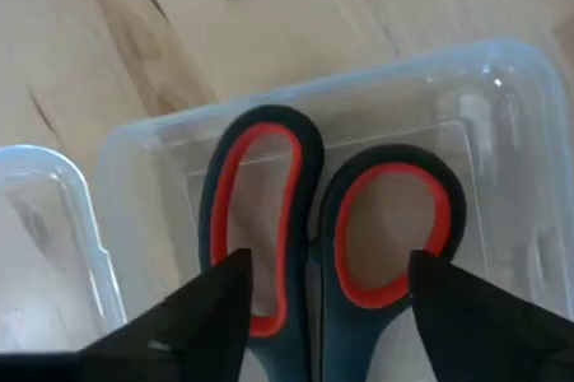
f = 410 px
[request] Distance, please: fingertips to the scissors seen at (321,261). A rough figure will do.
[reply] 9 millimeters.
